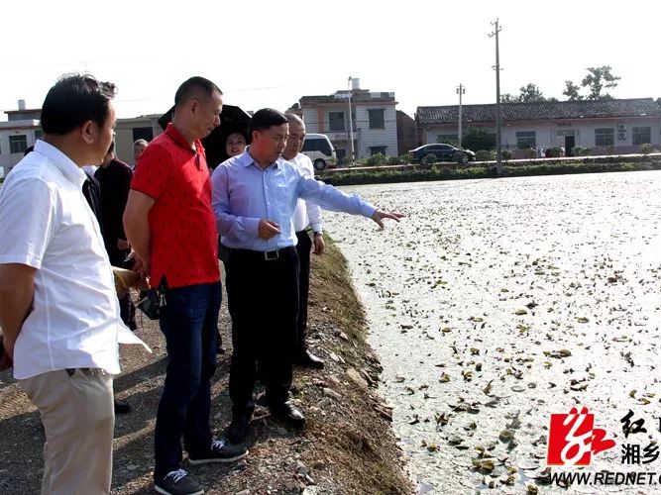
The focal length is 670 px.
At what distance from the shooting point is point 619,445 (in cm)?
446

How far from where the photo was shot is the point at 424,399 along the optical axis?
18.1ft

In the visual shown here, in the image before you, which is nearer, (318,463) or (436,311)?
(318,463)

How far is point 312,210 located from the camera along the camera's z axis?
227 inches

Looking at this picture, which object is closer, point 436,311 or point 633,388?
point 633,388

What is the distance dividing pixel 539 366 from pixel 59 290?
476cm

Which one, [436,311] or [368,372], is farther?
[436,311]

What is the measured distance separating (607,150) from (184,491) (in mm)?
55957

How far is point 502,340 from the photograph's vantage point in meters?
6.91

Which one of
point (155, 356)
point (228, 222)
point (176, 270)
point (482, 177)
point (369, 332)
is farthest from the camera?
point (482, 177)

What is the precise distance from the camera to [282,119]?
156 inches

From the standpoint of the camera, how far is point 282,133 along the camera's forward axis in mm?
3962

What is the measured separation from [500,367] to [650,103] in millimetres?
66487

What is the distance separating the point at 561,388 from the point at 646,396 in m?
0.63

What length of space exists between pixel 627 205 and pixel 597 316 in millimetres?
12846

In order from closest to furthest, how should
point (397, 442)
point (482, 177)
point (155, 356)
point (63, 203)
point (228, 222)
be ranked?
point (63, 203), point (228, 222), point (397, 442), point (155, 356), point (482, 177)

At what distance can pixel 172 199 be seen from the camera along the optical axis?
3.19 meters

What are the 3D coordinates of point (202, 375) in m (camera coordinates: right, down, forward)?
(-0.69, 0.69, 3.62)

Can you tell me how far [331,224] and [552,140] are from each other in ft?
155

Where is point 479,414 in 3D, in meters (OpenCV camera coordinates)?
(1.12, 1.26, 5.09)

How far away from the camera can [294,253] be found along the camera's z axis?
412 centimetres

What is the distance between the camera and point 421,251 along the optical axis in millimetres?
12892

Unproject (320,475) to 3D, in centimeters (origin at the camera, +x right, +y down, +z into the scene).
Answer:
(-5, 120, 354)
